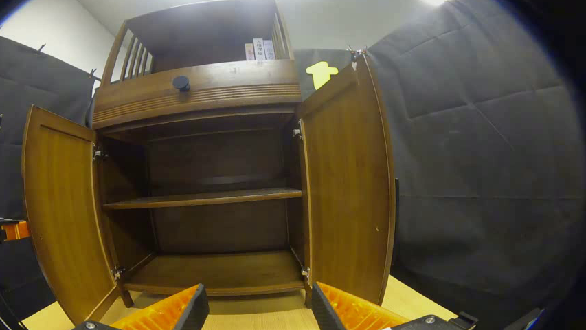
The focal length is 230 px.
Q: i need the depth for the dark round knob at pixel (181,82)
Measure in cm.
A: 42.7 cm.
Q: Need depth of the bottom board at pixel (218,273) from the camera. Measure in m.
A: 0.591 m.
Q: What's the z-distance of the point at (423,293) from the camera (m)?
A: 0.686 m.
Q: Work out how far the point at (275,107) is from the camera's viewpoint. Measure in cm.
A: 51.7 cm.
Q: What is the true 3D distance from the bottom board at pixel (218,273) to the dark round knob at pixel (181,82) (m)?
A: 0.630 m.
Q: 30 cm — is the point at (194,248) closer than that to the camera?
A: No.
